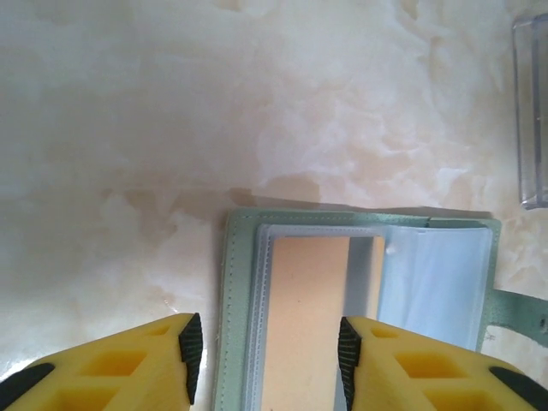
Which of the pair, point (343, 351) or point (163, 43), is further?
point (163, 43)

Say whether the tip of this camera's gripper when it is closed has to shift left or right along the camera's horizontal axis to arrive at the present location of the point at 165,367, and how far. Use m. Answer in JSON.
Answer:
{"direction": "left", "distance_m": 0.021}

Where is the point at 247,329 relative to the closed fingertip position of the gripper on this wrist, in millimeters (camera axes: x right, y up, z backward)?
(-9, -15, -43)

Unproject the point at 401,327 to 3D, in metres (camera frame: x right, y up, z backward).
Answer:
(0.063, -0.057, -0.159)

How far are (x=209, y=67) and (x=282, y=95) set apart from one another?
30 millimetres

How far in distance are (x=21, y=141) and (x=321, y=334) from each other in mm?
128

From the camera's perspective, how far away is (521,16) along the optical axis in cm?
18.2

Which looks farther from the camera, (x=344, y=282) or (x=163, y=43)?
(x=344, y=282)

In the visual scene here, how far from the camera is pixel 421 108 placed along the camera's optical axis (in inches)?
6.33

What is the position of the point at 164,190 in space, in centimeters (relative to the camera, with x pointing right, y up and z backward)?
(-3.6, 0.6, -11.8)

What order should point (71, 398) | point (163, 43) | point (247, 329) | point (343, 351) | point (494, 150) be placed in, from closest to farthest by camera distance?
point (71, 398), point (343, 351), point (163, 43), point (247, 329), point (494, 150)

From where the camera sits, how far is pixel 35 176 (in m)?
0.102

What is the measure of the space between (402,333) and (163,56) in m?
0.110

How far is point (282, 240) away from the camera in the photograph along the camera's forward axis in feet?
0.449

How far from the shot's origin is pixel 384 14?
0.480 ft

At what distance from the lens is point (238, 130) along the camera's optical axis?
0.126 meters

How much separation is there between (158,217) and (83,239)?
2.5cm

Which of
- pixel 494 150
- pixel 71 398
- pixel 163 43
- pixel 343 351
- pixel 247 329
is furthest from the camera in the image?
pixel 494 150

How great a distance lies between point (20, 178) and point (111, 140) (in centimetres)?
2.9

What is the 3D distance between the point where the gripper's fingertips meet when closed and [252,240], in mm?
46

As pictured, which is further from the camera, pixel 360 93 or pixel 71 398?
pixel 360 93

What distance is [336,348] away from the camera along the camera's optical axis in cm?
14.4

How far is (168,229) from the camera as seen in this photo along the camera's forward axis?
0.394 feet

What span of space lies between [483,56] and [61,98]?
0.195 metres

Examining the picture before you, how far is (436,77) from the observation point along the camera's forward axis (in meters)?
0.162

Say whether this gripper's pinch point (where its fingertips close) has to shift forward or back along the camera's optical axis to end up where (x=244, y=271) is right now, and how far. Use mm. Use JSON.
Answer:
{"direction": "forward", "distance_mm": 40}

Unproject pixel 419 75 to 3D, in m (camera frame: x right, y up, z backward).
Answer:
(0.071, 0.063, -0.158)
